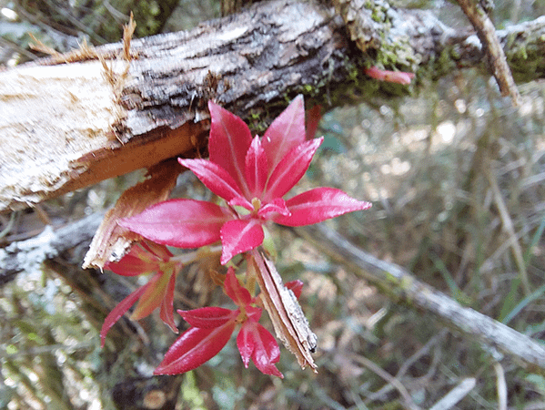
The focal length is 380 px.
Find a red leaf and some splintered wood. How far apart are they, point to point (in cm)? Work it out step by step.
Red leaf: at (179, 222), depth ≈ 10.4 cm
Splintered wood: at (284, 311), depth ≈ 10.8 cm
Offset across the image ≈ 3.9 cm
Depth offset = 10.8 − 10.4 = 0.4 cm
Distance = √(offset across the image² + depth offset²) = √(3.9² + 0.4²) = 3.9 cm
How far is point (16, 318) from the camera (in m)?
0.16
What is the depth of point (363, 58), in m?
0.14
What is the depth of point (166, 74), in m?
0.11
